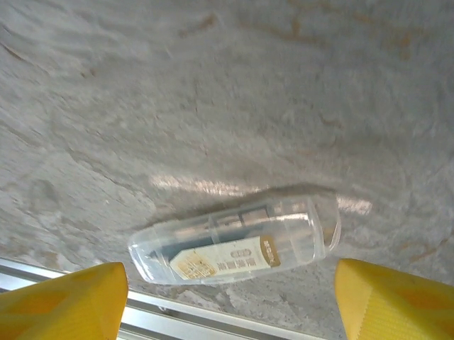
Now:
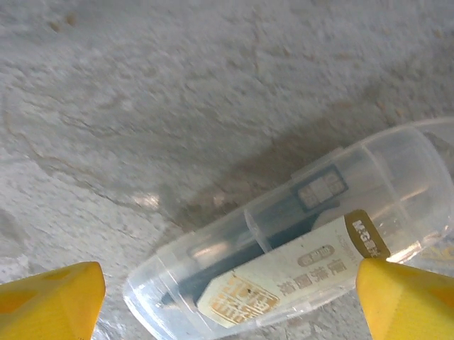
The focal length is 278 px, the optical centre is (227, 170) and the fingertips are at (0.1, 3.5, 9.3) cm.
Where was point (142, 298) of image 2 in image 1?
[138, 250]
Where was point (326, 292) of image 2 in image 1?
[242, 274]
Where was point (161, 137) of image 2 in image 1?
[142, 145]
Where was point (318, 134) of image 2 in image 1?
[231, 152]
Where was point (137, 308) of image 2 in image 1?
[134, 255]
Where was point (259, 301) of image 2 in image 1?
[205, 269]
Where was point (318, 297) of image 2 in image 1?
[237, 276]
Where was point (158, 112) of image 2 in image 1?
[141, 130]
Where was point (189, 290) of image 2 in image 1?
[167, 252]
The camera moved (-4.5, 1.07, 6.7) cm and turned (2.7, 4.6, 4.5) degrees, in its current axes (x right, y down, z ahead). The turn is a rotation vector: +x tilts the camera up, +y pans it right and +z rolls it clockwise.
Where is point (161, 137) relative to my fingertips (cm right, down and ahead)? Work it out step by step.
In image 1: (142, 145)
Lens distortion: small
Corrected for the turn = (142, 145) rotated by (-2.7, -4.6, -4.5) degrees = (116, 165)
Disparity in x = 116 - 161 = -45 px
Pixels from centre = 116 - 227 = -111 px
Depth = (focal length · move right - pixels from centre · move ahead) / disparity = (278 · (-4.5) - (-111) · 6.7) / (-45) = (-1251 - (-743.7)) / (-45) = -507.3 / (-45) = 11.3 cm
Right of the camera = (x - centre x) · depth / focal length = (161 - 227) · 11.3 / 278 = -2.7 cm
Down from the camera = (y - centre y) · depth / focal length = (137 - 170) · 11.3 / 278 = -1.3 cm
From the fingertips = (right, down, depth) - fingertips = (-2.7, -1.3, 11.3) - (0.1, 3.5, 9.3) = (-2.8, -4.8, 2.0) cm
Is that point where the fingertips would close? no
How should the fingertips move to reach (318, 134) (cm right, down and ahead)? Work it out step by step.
In image 1: (231, 152)
Lens distortion: small
Corrected for the turn = (231, 152) rotated by (-2.7, -4.6, -4.5) degrees = (208, 166)
Disparity in x = 208 - 318 = -110 px
Pixels from centre = 208 - 227 = -19 px
Depth = (focal length · move right - pixels from centre · move ahead) / disparity = (278 · (-4.5) - (-19) · 6.7) / (-110) = (-1251 - (-127.3)) / (-110) = -1123.7 / (-110) = 10.2 cm
Right of the camera = (x - centre x) · depth / focal length = (318 - 227) · 10.2 / 278 = 3.3 cm
Down from the camera = (y - centre y) · depth / focal length = (134 - 170) · 10.2 / 278 = -1.3 cm
From the fingertips = (right, down, depth) - fingertips = (3.3, -1.3, 10.2) - (0.1, 3.5, 9.3) = (3.2, -4.8, 0.9) cm
Is that point where the fingertips would close? no
